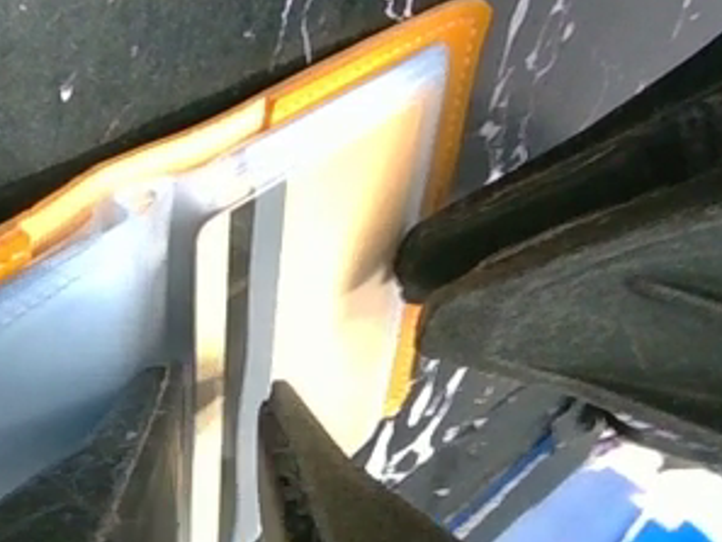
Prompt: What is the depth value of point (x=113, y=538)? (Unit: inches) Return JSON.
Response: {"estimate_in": 3.2}

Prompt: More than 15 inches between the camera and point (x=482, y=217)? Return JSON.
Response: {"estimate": false}

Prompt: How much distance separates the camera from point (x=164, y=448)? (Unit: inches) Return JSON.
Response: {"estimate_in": 5.0}

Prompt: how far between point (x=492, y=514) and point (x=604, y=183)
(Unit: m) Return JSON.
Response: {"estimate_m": 0.273}

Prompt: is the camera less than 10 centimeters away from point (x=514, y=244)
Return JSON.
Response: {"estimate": false}

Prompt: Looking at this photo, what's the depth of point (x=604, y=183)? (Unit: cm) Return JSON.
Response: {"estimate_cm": 17.5}

